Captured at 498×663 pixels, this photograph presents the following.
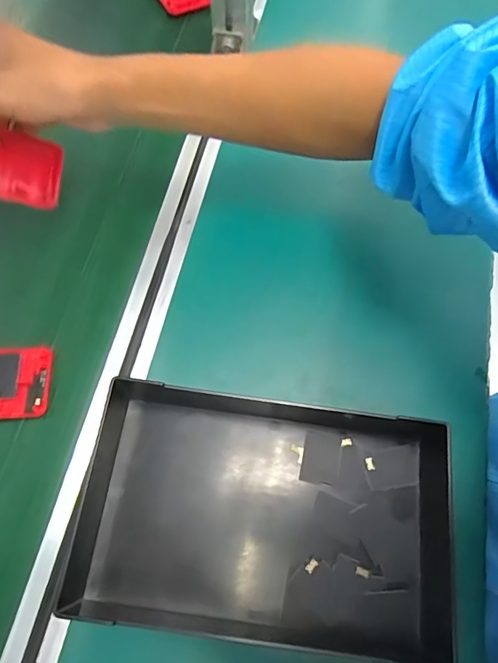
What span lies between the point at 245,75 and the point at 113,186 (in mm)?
197

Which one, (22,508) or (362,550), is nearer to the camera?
(362,550)

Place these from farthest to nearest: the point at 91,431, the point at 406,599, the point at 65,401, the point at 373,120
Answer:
the point at 65,401
the point at 91,431
the point at 373,120
the point at 406,599

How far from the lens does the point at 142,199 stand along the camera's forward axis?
1.619 feet

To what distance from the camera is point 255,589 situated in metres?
0.330

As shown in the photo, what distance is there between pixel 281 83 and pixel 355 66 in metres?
0.055

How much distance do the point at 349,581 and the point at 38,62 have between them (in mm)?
444

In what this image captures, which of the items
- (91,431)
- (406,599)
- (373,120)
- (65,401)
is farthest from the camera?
(65,401)

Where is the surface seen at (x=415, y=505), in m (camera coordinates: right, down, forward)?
(0.132, 0.138, 0.361)

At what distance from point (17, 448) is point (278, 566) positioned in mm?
303

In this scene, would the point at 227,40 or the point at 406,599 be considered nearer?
the point at 406,599

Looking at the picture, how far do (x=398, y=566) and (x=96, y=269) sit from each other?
41.9cm

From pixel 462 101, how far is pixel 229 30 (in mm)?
355

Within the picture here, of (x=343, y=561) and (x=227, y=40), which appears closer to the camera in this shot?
(x=343, y=561)

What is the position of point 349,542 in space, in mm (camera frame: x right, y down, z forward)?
(77, 162, 348)

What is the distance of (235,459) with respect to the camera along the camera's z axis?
369mm

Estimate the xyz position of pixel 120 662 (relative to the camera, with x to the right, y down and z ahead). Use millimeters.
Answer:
(-90, 233, 316)

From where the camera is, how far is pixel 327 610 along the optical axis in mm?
326

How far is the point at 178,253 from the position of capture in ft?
1.537

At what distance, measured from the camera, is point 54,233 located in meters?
0.521

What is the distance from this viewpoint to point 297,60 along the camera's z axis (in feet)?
1.133

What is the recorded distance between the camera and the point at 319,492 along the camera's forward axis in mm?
359

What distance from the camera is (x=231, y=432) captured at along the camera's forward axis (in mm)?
379
